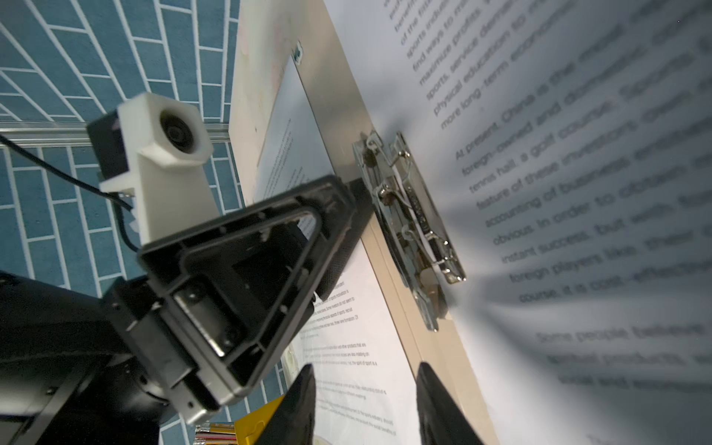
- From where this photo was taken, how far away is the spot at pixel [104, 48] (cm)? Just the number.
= 36.3
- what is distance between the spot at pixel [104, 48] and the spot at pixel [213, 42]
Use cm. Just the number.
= 14.4
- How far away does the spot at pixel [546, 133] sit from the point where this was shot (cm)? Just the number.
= 7.3
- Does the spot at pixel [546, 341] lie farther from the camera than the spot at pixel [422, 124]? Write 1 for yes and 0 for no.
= 0
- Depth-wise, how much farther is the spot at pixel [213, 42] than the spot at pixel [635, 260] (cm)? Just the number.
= 33.6
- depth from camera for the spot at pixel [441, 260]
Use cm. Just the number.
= 11.3
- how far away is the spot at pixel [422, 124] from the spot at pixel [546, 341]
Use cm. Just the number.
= 8.8
